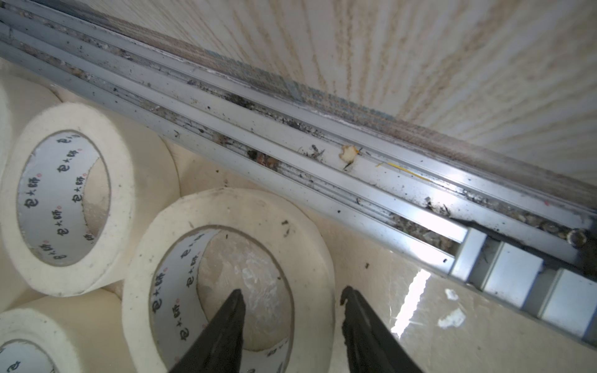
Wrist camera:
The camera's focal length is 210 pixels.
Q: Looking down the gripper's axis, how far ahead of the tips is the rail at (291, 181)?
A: Approximately 77 mm.
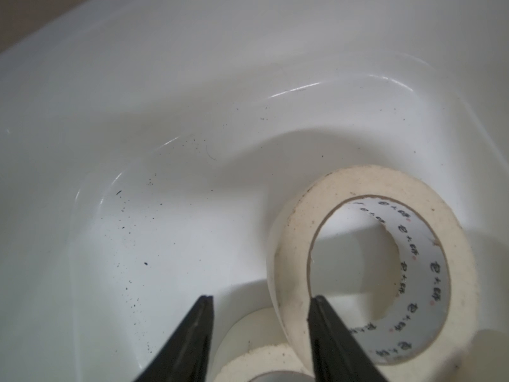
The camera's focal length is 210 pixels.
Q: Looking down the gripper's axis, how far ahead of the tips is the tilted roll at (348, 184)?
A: Approximately 42 mm.
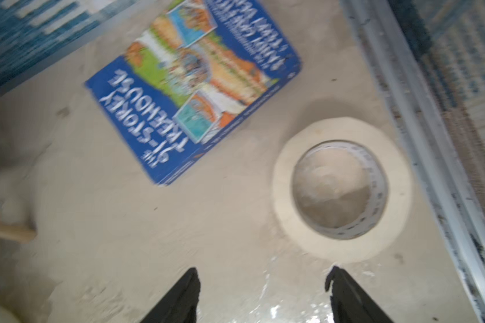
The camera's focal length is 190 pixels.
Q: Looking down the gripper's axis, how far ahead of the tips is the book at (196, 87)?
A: Approximately 157 mm.
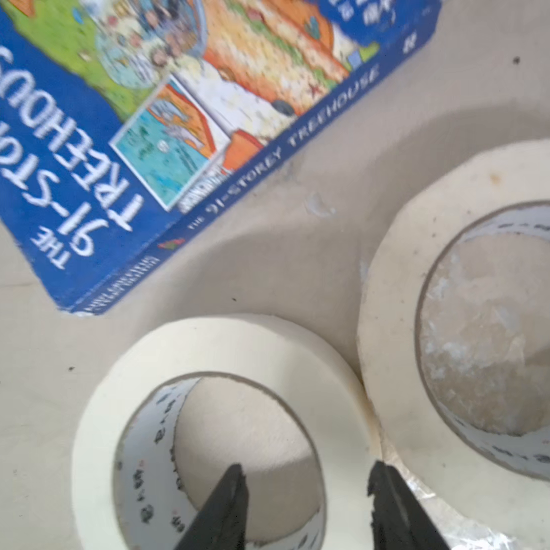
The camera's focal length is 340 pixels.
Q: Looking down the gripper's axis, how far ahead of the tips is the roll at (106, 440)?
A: Approximately 25 mm.
